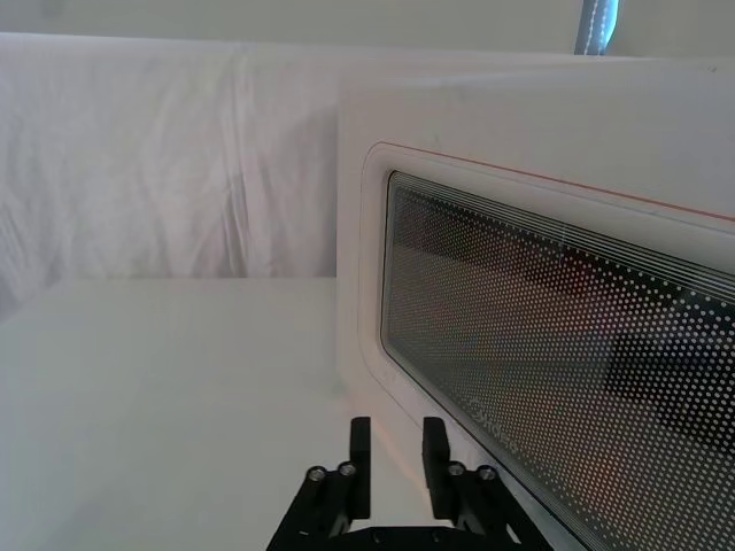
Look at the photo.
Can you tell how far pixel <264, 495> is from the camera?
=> Its depth is about 11.8in.
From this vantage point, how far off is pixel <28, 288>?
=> Close to 26.3in.
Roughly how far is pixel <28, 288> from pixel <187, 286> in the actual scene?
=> Roughly 10.8in.
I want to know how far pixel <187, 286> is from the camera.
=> It's about 23.7in away.
